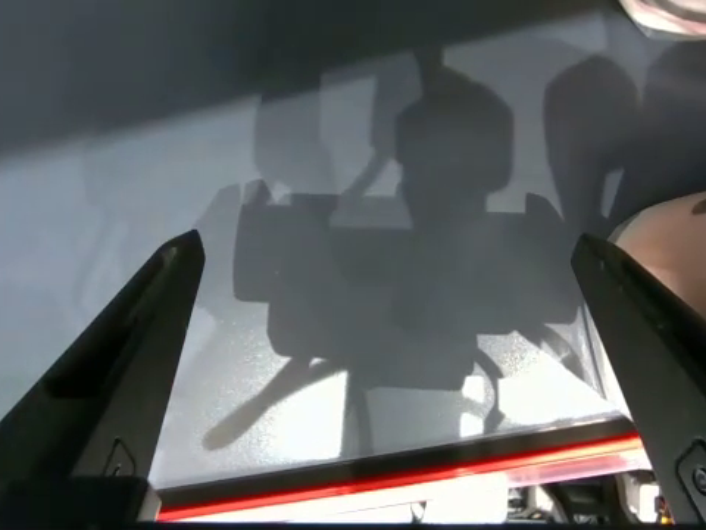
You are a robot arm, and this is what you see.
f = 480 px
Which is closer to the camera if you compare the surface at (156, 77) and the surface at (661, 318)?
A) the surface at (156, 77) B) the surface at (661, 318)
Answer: B
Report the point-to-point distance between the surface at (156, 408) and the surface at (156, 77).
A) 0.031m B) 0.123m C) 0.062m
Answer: B
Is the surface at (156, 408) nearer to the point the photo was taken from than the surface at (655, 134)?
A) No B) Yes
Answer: B
